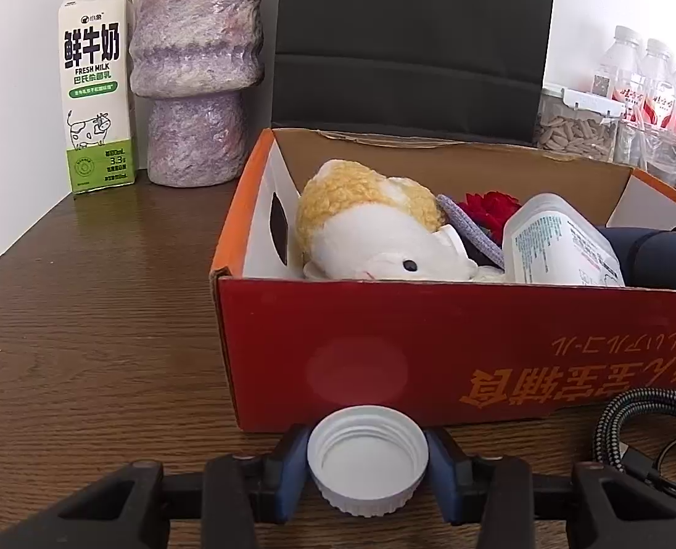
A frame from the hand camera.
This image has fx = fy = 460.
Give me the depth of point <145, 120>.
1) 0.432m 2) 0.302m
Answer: 1
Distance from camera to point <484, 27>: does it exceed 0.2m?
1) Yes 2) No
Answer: 1
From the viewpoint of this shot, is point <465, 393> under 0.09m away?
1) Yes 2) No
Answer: 2
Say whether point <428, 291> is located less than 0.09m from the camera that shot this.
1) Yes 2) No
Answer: 2
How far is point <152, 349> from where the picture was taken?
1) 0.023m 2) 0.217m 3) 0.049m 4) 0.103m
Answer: 2
